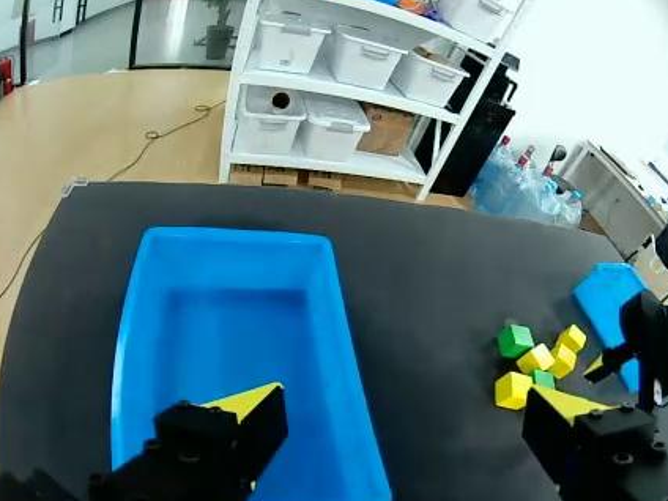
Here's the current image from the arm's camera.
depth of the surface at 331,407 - 248 millimeters
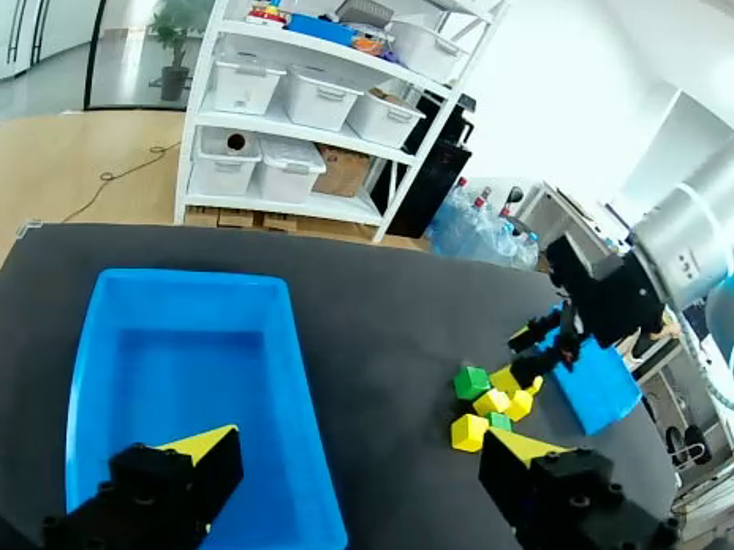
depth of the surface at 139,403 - 215 millimeters
